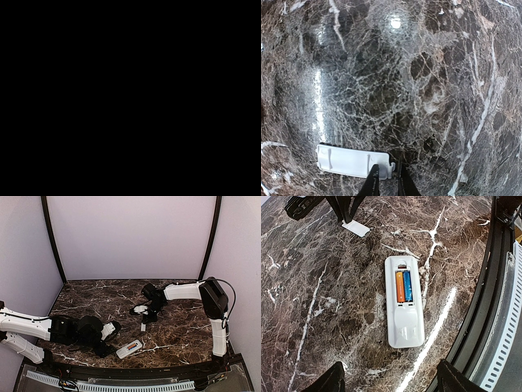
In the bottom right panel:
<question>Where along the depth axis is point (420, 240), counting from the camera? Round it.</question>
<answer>approx. 23 centimetres</answer>
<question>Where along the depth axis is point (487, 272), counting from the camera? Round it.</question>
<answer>approx. 22 centimetres</answer>
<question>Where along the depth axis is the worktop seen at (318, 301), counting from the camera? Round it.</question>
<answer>approx. 20 centimetres</answer>
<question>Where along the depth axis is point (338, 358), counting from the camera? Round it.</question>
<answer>approx. 18 centimetres</answer>
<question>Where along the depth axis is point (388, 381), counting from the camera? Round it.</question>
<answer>approx. 17 centimetres</answer>
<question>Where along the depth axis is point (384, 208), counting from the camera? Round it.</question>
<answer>approx. 25 centimetres</answer>
